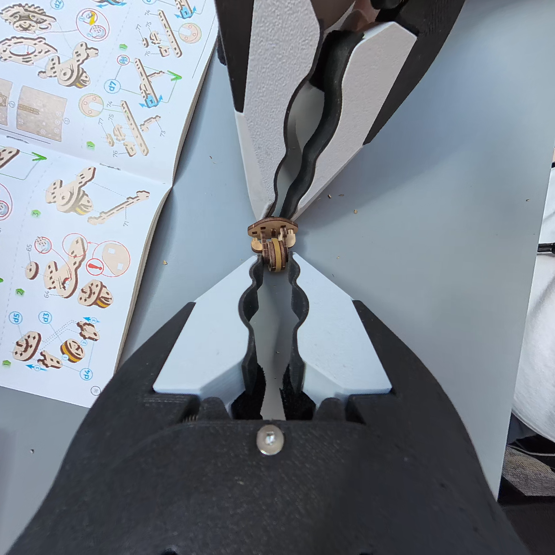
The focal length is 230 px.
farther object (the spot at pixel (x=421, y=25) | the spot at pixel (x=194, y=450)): The spot at pixel (x=421, y=25)
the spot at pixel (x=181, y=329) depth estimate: 3.2 in
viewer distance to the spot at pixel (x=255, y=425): 2.1 in
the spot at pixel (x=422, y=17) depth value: 3.5 in
